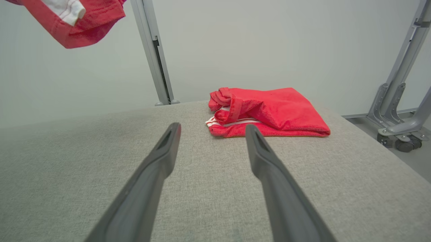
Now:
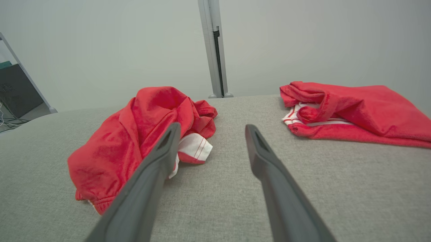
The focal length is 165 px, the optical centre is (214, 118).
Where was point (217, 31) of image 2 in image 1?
[156, 40]
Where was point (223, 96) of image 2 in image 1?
[169, 103]
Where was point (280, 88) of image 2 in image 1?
[210, 94]
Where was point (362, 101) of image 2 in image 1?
[262, 102]
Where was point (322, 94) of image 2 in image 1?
[230, 99]
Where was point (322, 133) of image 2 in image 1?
[233, 132]
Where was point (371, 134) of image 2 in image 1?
[272, 129]
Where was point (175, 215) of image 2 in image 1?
[90, 224]
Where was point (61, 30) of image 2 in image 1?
out of view
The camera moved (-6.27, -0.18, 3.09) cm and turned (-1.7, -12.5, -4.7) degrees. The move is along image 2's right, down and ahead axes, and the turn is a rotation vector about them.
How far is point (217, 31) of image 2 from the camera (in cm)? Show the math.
Same point in image 1: (156, 40)
Lens distortion: small
Corrected for the turn = (156, 40) rotated by (1.7, 12.5, 4.7) degrees = (200, 35)
Parallax in x = 200 − 217 = -17 px
Pixels from centre = 200 − 214 = -14 px
Depth = (focal length × move right − pixels from centre × move ahead) ÷ parallax = (165 × (-6.27) − (-14) × 3.09) ÷ (-17) = (-1034.55 − (-43.26)) ÷ (-17) = -991.29 ÷ (-17) = 58.3 cm
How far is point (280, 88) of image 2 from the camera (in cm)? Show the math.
Same point in image 1: (210, 94)
Lens distortion: small
Corrected for the turn = (210, 94) rotated by (1.7, 12.5, 4.7) degrees = (249, 90)
Parallax in x = 249 − 280 = -31 px
Pixels from centre = 249 − 214 = 35 px
Depth = (focal length × move right − pixels from centre × move ahead) ÷ parallax = (165 × (-6.27) − 35 × 3.09) ÷ (-31) = (-1034.55 − 108.15) ÷ (-31) = -1142.7 ÷ (-31) = 36.9 cm
